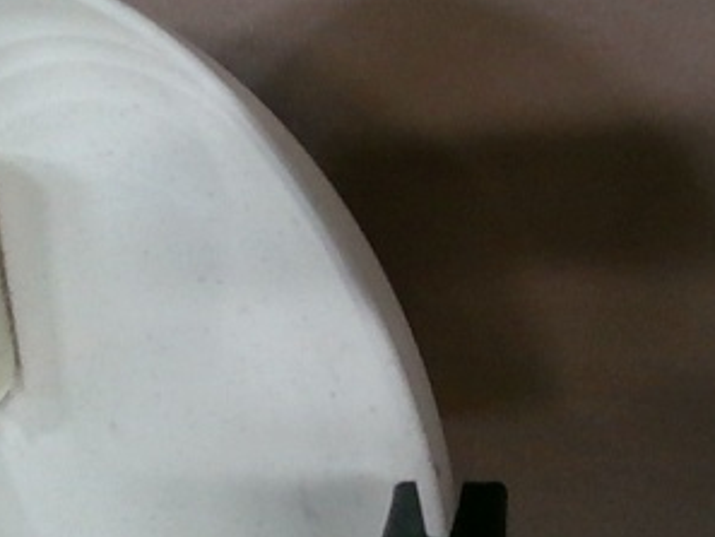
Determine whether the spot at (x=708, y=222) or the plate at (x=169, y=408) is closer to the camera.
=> the spot at (x=708, y=222)
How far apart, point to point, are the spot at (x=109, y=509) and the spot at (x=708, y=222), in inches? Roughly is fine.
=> around 6 inches
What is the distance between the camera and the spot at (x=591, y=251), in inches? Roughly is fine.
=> around 7 inches
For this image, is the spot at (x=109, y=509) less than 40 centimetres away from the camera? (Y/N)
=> Y
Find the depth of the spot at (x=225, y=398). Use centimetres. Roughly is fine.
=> around 20 centimetres
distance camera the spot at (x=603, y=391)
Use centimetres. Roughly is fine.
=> around 19 centimetres
